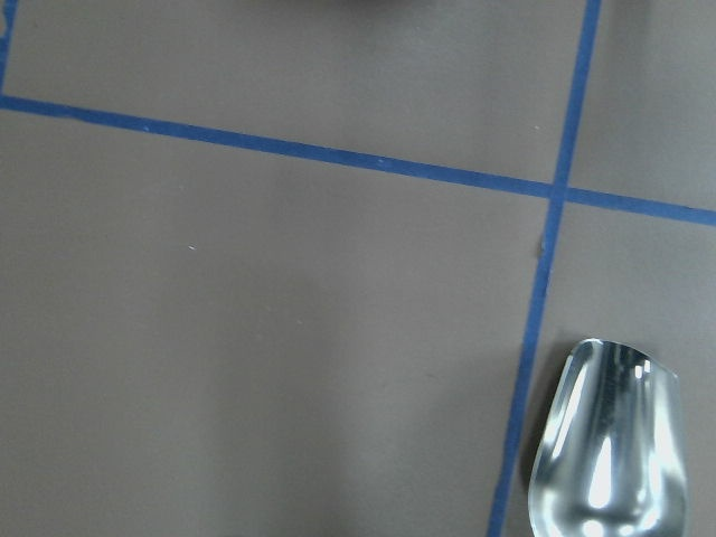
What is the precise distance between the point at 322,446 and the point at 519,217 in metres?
0.207

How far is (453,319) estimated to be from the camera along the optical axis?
0.352 meters

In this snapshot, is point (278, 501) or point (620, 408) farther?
point (278, 501)

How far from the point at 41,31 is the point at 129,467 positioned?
1.018 feet

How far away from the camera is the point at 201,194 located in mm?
356

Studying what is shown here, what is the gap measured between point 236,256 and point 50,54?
19.1cm

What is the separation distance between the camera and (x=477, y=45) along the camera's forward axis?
34.6cm

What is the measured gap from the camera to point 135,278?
1.178 feet

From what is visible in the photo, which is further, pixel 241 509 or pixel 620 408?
pixel 241 509

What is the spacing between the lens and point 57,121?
35.8cm

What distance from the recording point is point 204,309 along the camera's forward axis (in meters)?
0.358

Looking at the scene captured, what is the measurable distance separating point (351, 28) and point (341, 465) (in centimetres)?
29.9

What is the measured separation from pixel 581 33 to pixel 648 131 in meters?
0.079

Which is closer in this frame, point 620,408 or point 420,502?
point 620,408

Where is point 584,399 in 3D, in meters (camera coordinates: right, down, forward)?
(0.146, 0.086, 0.334)

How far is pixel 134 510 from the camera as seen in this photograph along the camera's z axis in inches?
14.37

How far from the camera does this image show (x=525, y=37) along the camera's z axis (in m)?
0.345

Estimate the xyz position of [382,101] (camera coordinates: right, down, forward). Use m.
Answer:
(0.015, -0.112, 0.350)

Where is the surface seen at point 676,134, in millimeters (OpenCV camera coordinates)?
(211, -88, 344)

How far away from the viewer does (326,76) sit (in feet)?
1.151

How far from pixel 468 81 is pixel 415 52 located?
1.59 inches
